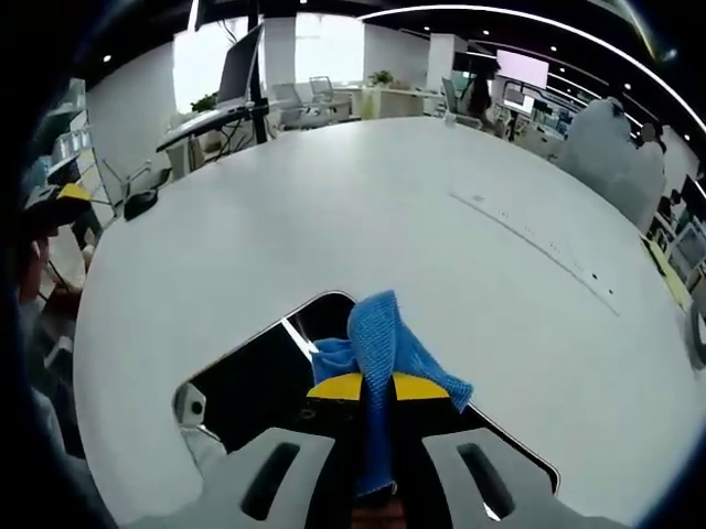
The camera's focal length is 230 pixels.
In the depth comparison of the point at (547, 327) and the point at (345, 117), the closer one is the point at (547, 327).
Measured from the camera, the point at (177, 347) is thirteen centimetres away.
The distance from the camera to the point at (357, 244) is twenty-two centimetres.
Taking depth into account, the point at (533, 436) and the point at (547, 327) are ten centimetres apart.
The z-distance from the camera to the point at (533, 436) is nine centimetres.
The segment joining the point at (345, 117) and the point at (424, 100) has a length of one hundred fifty centimetres.
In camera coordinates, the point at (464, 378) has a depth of thirteen centimetres.
